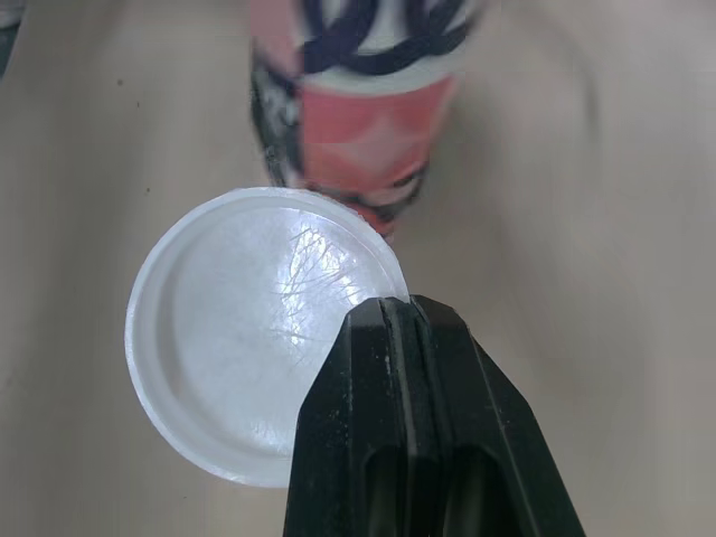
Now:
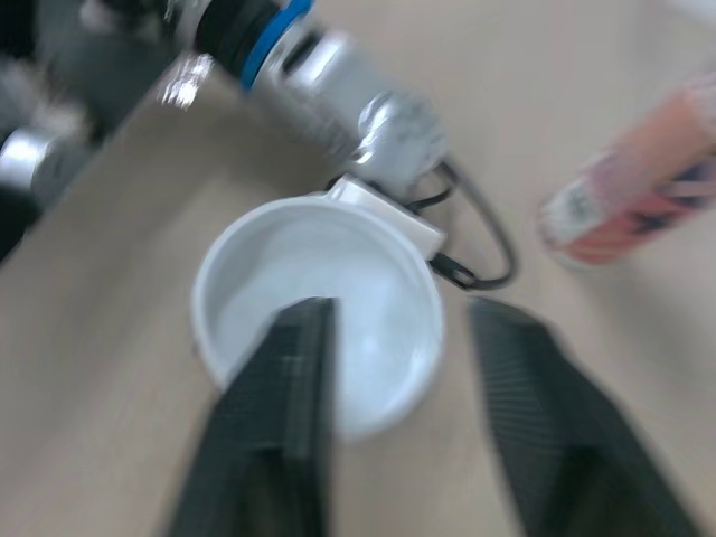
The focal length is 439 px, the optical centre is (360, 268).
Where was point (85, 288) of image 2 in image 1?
[70, 182]
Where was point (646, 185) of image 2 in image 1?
out of view
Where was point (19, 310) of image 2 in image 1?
[4, 231]
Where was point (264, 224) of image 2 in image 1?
moved
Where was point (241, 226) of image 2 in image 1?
moved
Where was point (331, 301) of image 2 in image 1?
on the gripper
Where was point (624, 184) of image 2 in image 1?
out of view
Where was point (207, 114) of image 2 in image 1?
out of view
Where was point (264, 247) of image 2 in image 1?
moved
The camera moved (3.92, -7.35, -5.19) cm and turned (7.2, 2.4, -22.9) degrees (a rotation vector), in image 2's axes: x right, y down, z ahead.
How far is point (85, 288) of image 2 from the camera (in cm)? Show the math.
Match in image 1: (70, 182)
Lens distortion: small
Corrected for the turn = (70, 182) rotated by (-7.2, -2.4, 22.9) degrees = (99, 127)
Shift in y = 127 - 288 = -161 px
Pixels from centre = 127 - 268 = -141 px
Depth = (focal length × move down - pixels from centre × move ahead) / shift = (439 × (-7.35) - (-141) × (-5.19)) / (-161) = (-3226.65 - 731.79) / (-161) = -3958.44 / (-161) = 24.6 cm
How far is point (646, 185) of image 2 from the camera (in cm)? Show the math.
Match in image 1: out of view, so can't triangulate
Depth ≈ 26.2 cm
